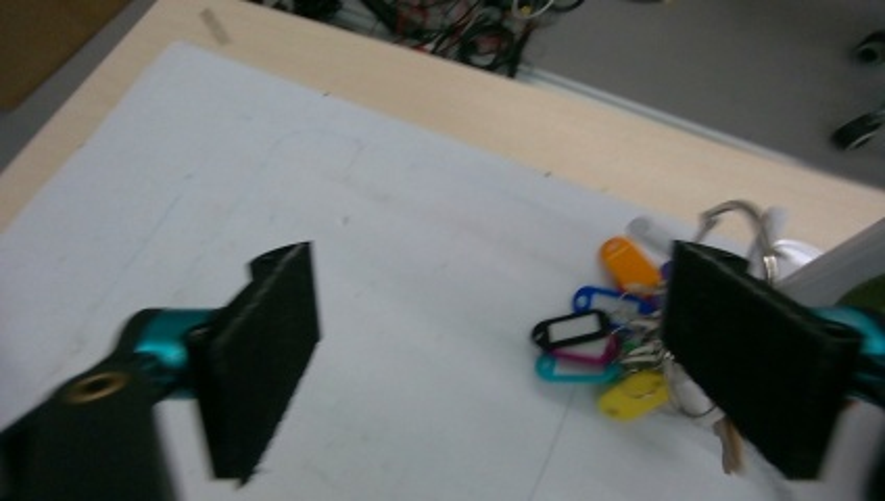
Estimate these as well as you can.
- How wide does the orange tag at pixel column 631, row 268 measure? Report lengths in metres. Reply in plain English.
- About 0.022 m across.
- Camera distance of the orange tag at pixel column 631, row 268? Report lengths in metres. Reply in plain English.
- Estimated at 0.274 m.
